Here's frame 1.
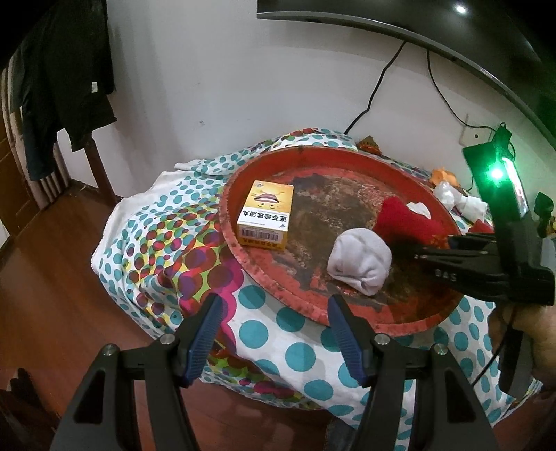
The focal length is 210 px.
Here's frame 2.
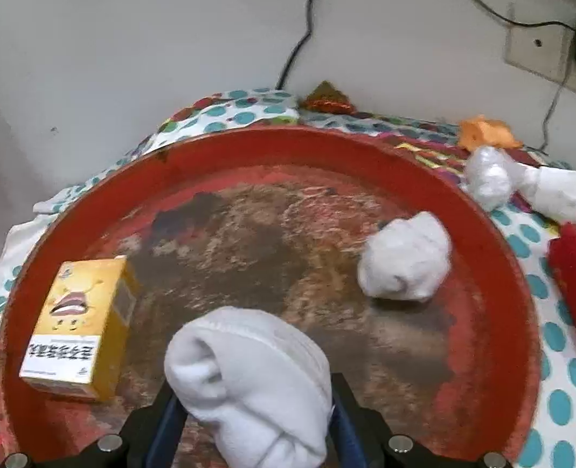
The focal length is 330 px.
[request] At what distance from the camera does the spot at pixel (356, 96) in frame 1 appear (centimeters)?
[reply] 39.2 centimeters.
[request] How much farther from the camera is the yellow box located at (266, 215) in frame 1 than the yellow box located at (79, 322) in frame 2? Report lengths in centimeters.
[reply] 6.7 centimeters.
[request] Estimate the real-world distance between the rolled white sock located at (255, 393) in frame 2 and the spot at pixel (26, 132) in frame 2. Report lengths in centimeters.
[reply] 74.3 centimeters.
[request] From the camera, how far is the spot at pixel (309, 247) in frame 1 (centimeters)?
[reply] 23.0 centimeters.
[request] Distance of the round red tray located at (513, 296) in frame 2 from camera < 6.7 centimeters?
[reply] No.
